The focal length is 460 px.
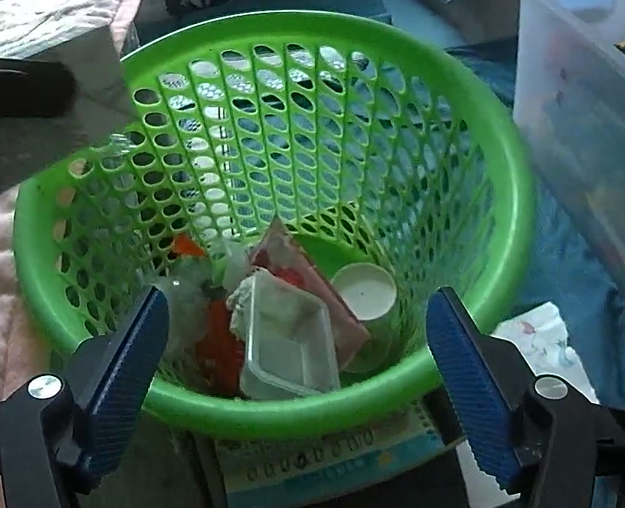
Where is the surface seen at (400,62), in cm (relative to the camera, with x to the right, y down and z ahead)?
(5.8, -12.1, 27.3)

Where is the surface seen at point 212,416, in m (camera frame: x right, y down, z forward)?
(-0.034, 0.059, 0.155)

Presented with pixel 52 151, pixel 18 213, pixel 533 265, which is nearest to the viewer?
pixel 52 151

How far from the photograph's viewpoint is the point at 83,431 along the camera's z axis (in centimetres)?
7.2

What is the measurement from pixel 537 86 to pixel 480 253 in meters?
0.392

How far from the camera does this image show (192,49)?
284 mm

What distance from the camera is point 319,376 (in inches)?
10.94

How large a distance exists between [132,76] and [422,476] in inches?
15.72

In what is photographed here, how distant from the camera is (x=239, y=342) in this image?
32.6cm

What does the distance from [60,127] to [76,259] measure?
4.80 inches

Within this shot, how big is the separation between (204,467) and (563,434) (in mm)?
342

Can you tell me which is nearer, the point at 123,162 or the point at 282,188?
the point at 123,162

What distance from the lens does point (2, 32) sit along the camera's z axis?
1.256 feet

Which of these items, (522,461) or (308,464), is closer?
(522,461)

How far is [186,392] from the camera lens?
0.164m

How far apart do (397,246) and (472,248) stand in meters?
0.138

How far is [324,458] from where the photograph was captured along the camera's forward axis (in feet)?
1.207

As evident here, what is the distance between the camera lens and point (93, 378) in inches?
3.24

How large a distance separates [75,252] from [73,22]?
263 millimetres

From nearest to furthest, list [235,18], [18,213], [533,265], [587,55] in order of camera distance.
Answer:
[18,213] < [235,18] < [587,55] < [533,265]

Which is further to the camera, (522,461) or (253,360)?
(253,360)

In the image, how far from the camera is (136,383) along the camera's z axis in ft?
0.312

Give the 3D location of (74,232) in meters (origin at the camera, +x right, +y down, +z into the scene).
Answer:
(-0.135, -0.008, 0.239)
